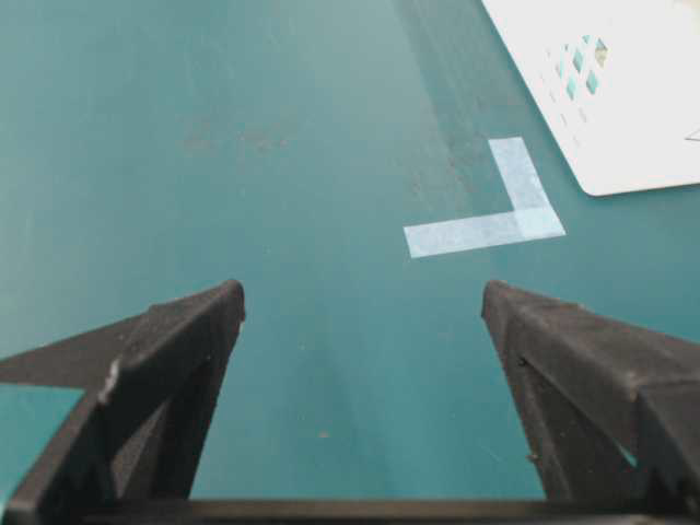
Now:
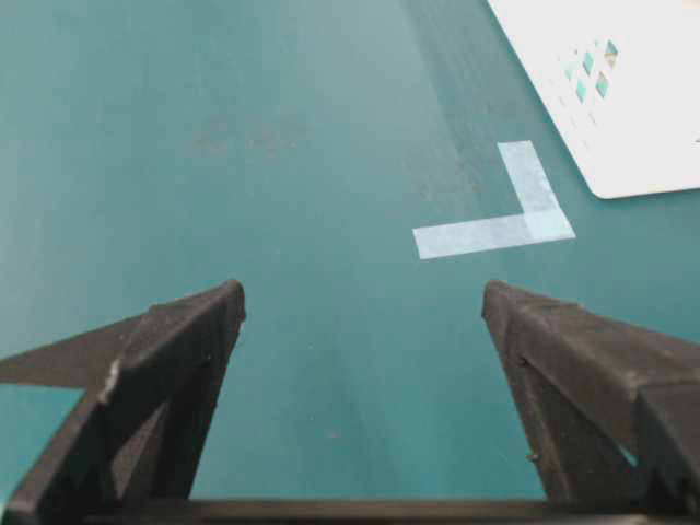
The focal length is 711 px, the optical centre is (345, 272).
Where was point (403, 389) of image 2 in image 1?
[395, 390]
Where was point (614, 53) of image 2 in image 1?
[604, 49]
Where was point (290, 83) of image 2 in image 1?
[280, 81]
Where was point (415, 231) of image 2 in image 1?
[406, 229]
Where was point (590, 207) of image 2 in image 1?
[580, 204]
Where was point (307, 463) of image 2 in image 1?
[301, 464]
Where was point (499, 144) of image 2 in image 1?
[490, 141]
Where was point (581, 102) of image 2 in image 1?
[571, 99]
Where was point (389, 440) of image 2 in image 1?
[383, 440]
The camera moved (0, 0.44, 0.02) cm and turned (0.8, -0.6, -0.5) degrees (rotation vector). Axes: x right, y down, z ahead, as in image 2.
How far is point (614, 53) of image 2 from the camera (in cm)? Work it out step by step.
Match in image 1: (604, 49)
Lens distortion: small
Without the rotation = (604, 49) rotated by (-0.8, 0.6, 0.5) degrees = (613, 61)
Shift in y = 61 - 53 = 8 px, too small to triangulate
Estimated depth ≈ 29.0 cm
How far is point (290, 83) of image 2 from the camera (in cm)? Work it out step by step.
Match in image 1: (280, 81)
Lens distortion: small
Without the rotation = (280, 81) rotated by (-0.8, 0.6, 0.5) degrees = (289, 91)
Shift in y = 91 - 83 = 8 px, too small to triangulate
Estimated depth ≈ 38.3 cm
